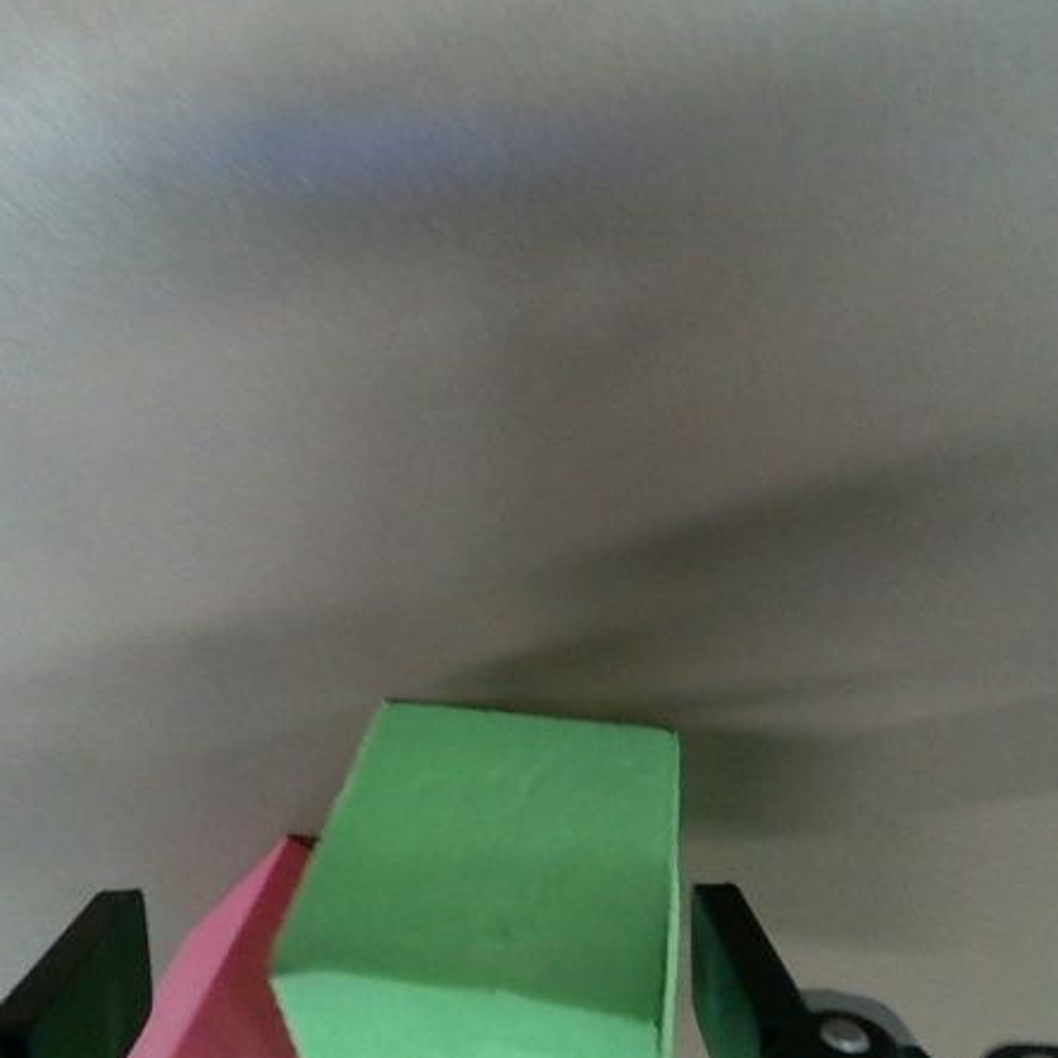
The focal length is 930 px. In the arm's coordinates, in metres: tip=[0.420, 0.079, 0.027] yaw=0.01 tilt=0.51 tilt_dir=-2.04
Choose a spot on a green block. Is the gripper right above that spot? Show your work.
Green block: at (473, 971)
Going straight down, the gripper lands at: (421, 899)
Offset right in the image ≈ 0.014 m
Offset up in the image ≈ 0.014 m, ignoring height (the point only appears below the landing spot because of the viewpoint)
Image right, in the arm's axes = (cos(yaw), sin(yaw)) = (cos(0.01), sin(0.01)) = (1.000, 0.010)
Image up, in the arm's axes = (-sin(yaw), cos(yaw)) = (-0.010, 1.000)
Move = offset right · image right + offset up · image up = 0.014 · (1.000, 0.010) + 0.014 · (-0.010, 1.000) = (0.014, 0.014) m
Target = tip + move = (0.420, 0.079) + (0.014, 0.014) = (0.434, 0.093) m
Length of the move = √(0.014² + 0.014²) = 0.01980 m
Lined up (within 0.02 m)? 0.01980 < 0.02, so yes
